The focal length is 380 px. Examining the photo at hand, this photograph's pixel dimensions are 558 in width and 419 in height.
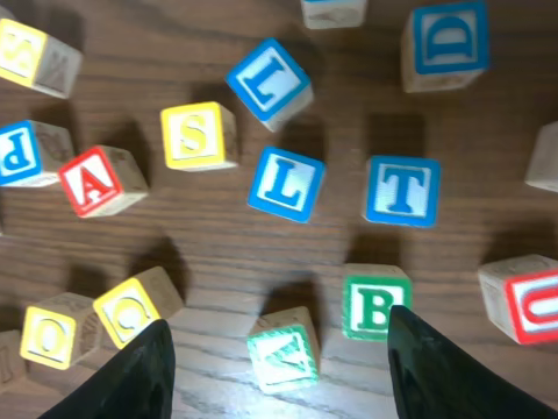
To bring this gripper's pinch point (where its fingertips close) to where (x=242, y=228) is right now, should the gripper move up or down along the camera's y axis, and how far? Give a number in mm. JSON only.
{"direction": "up", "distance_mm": 24}

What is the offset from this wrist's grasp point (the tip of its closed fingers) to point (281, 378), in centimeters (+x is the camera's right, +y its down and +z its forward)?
(0.4, 4.7, 8.7)

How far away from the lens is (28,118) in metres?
0.230

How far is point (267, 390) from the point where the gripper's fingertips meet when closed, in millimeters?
104

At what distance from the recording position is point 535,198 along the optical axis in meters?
0.191

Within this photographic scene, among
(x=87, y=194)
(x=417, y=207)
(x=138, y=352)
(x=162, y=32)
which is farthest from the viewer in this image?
(x=162, y=32)

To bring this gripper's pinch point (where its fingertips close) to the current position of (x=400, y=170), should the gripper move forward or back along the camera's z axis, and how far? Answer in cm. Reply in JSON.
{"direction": "forward", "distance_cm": 7.6}

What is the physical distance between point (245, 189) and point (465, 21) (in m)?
0.131

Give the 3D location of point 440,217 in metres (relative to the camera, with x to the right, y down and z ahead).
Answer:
(0.084, 0.004, 0.198)

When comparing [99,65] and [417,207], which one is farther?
[99,65]

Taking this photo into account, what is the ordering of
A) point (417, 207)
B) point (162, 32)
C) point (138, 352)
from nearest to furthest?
point (138, 352), point (417, 207), point (162, 32)

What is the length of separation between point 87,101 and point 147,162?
53mm

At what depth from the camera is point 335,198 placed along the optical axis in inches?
8.07

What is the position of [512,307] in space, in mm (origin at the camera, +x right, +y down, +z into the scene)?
(102, 43, 166)

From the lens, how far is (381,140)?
0.200 meters

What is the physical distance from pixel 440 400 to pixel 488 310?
5.82 inches

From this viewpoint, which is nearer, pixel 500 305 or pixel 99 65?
pixel 500 305

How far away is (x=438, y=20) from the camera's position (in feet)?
0.545

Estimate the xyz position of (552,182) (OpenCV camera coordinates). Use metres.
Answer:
(0.120, -0.012, 0.167)

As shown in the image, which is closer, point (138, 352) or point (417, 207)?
point (138, 352)

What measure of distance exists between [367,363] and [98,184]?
0.565 ft

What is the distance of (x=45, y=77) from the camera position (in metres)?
0.203

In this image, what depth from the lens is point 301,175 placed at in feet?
0.581

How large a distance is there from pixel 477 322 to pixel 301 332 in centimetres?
9.4

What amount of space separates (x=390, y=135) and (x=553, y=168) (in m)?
0.073

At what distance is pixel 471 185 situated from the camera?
0.195 meters

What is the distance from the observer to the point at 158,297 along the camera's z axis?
0.198m
